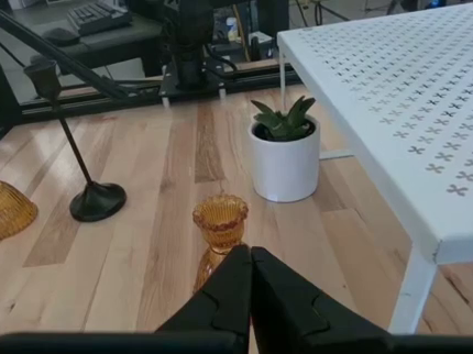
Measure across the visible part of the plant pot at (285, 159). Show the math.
Physical span ≈ 6.8 cm
Edges: (252, 161), (318, 157)
Span in the image = √((318 − 252)² + (161 − 157)²) = 66 px
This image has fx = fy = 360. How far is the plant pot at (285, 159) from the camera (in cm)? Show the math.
Depth = focal length × physical span / span in the image = 360 × 6.8 / 66 = 37.1 cm
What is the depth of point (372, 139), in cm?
17.5
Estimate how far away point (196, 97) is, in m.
0.663
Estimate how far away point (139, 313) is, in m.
0.296
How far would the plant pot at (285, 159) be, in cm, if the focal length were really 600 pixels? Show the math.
Depth = focal length × physical span / span in the image = 600 × 6.8 / 66 = 61.8 cm
